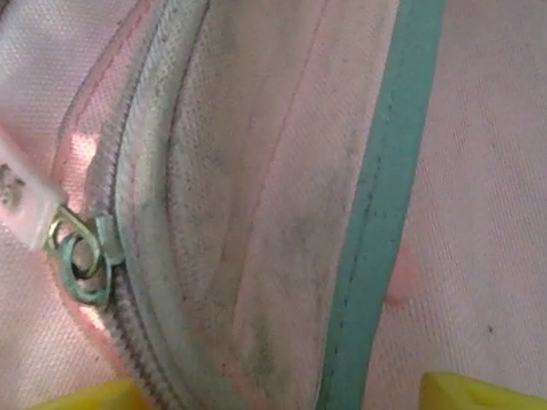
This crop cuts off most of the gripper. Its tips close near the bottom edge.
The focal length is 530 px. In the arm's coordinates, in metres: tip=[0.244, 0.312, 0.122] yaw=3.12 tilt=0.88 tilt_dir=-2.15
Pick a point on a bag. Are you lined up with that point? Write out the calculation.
Bag: at (278, 121)
Spot straight below the gripper: (233, 395)
Offset right in the image ≈ 0.006 m
Offset up in the image ≈ 0.058 m
Image right, in the arm's axes = (cos(yaw), sin(yaw)) = (cos(3.12), sin(3.12)) = (-1.000, 0.022)
Image up, in the arm's axes = (-sin(yaw), cos(yaw)) = (-0.022, -1.000)
Move = offset right × image right + offset up × image up = 0.006 × (-1.000, 0.022) + 0.058 × (-0.022, -1.000) = (-0.007, -0.058) m
Goal = tip + move = (0.244, 0.312) + (-0.007, -0.058) = (0.237, 0.254) m
Length of the move = √((-0.007)² + (-0.058)²) = 0.058 m
Lined up (within 0.02 m)? 0.058 ≥ 0.02, so no
